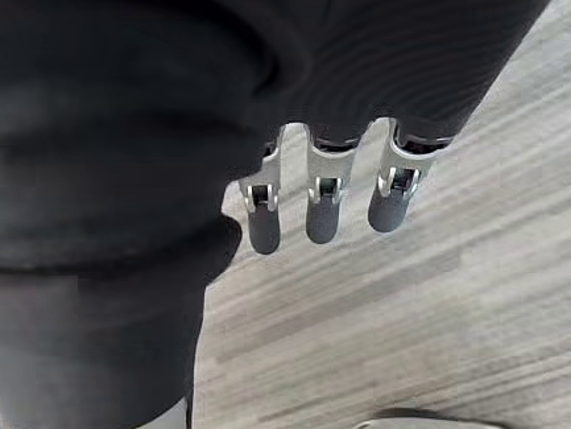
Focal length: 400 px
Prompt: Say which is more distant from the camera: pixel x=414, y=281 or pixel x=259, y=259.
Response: pixel x=259, y=259

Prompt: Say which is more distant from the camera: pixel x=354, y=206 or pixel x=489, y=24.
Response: pixel x=354, y=206

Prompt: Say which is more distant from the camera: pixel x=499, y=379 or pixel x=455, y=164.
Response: pixel x=455, y=164

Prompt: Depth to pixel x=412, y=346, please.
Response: 524 millimeters

